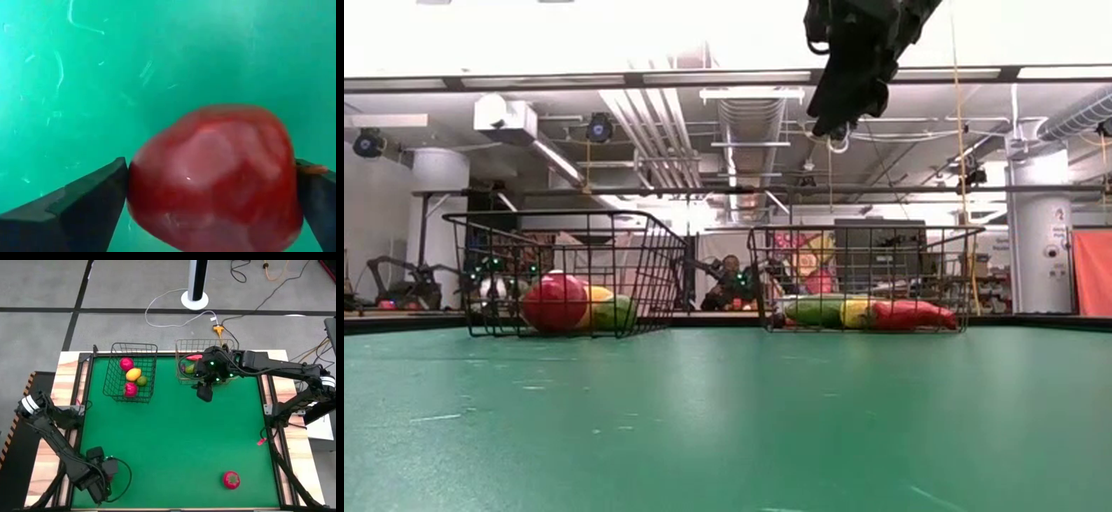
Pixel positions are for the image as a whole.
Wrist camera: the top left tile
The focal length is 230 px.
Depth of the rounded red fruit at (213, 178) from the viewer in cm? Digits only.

8

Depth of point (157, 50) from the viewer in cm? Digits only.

12

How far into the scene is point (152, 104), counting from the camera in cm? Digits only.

12

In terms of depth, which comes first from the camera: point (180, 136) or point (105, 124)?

point (180, 136)

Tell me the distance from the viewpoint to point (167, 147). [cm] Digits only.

9

